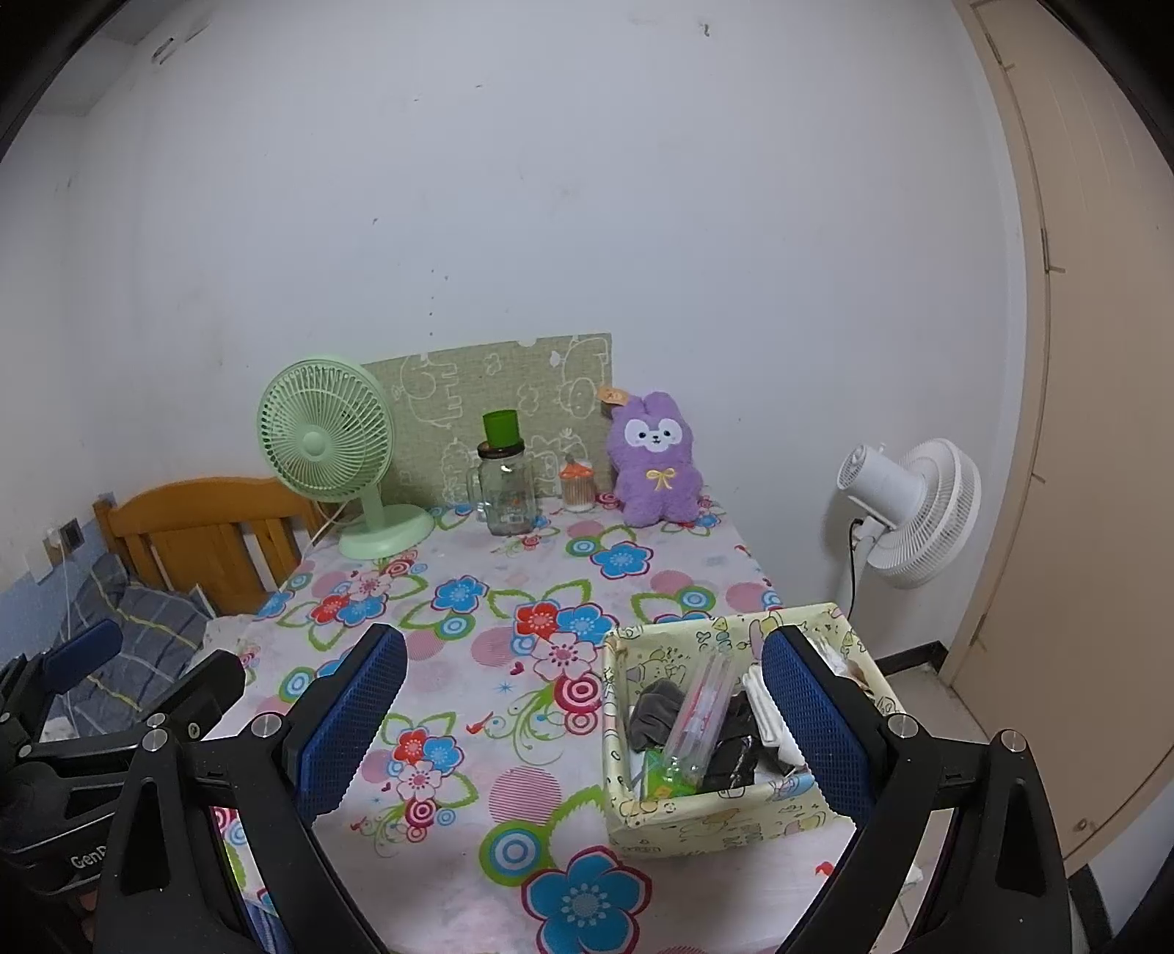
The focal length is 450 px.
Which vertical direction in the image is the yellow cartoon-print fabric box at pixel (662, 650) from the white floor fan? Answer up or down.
down

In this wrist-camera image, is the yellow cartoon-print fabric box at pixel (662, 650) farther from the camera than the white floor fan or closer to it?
closer

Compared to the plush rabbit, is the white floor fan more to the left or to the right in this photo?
right

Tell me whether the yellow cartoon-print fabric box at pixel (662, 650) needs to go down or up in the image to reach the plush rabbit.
up

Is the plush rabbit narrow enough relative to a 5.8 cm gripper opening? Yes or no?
no

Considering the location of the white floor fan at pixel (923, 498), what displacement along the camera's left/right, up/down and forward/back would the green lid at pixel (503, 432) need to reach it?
70.2 cm to the right / 9.3 cm down / 1.8 cm back

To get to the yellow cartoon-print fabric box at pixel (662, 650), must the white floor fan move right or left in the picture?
left

